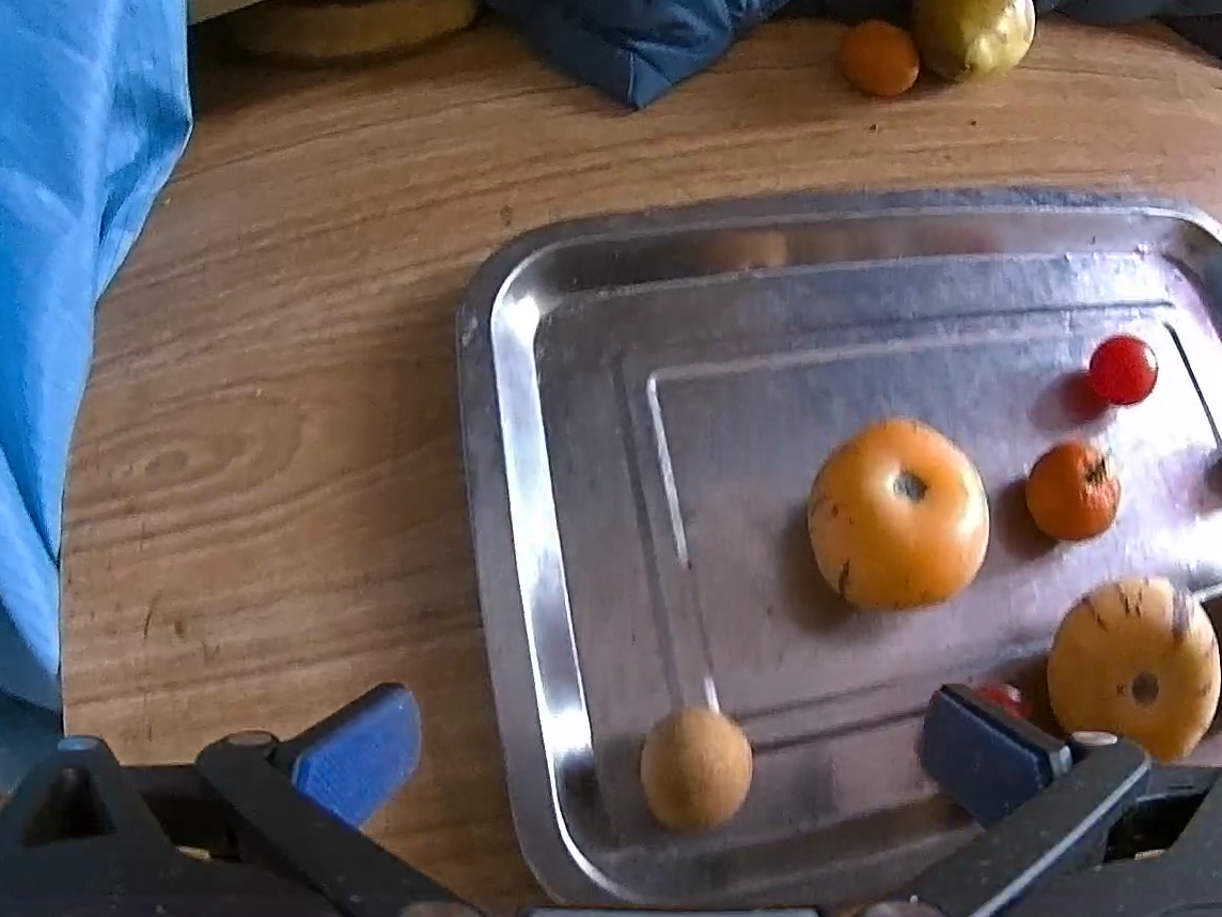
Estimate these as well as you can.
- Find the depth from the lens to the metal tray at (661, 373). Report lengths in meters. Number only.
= 0.230
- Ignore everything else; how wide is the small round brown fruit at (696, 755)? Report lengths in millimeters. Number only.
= 26
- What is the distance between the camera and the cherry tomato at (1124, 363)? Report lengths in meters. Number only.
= 0.222
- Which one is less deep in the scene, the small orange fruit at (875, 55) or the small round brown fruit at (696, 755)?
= small round brown fruit
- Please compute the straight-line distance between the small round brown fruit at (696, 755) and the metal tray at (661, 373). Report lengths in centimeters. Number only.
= 11.1
